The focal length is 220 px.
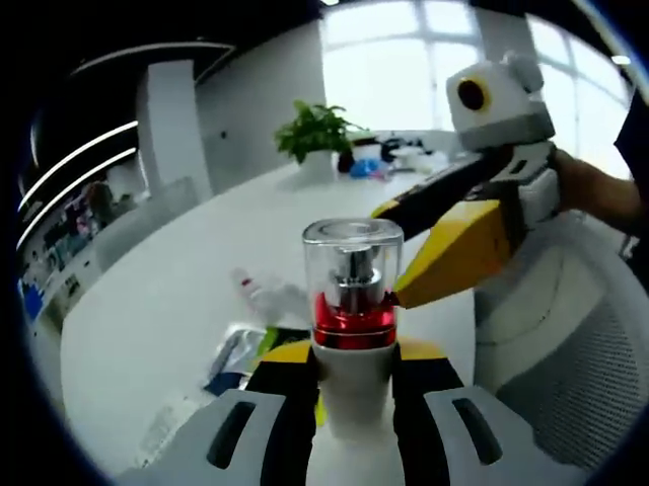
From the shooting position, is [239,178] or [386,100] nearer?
[386,100]

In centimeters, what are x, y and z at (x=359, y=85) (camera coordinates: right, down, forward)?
(14.0, -167.5, 172.8)

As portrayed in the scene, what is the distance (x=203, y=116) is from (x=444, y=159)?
3.340 m

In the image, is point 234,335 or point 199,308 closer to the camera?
point 234,335

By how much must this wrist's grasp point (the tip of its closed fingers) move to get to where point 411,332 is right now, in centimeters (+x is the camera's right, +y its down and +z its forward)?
(8.0, 4.7, 10.8)

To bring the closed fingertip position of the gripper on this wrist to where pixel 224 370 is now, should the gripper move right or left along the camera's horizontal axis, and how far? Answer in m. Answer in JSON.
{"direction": "left", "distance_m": 0.142}

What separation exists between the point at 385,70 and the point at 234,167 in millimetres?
2334

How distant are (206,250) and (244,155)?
2.593 m

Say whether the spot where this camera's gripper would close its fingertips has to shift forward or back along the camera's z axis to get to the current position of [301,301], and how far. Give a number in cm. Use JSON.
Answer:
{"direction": "forward", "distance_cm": 13.6}

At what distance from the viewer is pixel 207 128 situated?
92.84 inches

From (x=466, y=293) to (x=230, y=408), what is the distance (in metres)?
0.303

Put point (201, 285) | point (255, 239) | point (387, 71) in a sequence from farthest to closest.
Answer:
point (387, 71), point (255, 239), point (201, 285)

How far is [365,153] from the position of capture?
82.1 centimetres

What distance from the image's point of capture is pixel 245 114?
2150 millimetres

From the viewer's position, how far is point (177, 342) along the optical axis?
0.229 m

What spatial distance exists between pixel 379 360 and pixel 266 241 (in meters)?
0.433

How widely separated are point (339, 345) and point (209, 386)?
22.0 centimetres

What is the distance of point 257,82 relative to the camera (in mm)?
1883

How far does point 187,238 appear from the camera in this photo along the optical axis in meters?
0.561

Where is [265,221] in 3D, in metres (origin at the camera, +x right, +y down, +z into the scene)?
(-0.224, -0.079, 0.568)

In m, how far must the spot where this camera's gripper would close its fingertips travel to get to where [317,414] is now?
0.114

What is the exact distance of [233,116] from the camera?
86.35 inches

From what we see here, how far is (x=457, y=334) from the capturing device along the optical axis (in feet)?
0.708

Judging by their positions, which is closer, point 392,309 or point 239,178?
point 392,309

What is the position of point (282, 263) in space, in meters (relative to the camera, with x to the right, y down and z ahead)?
(-0.116, 0.026, 0.384)

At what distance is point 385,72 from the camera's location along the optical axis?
5.176ft

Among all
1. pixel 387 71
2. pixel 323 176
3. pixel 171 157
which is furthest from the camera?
pixel 171 157
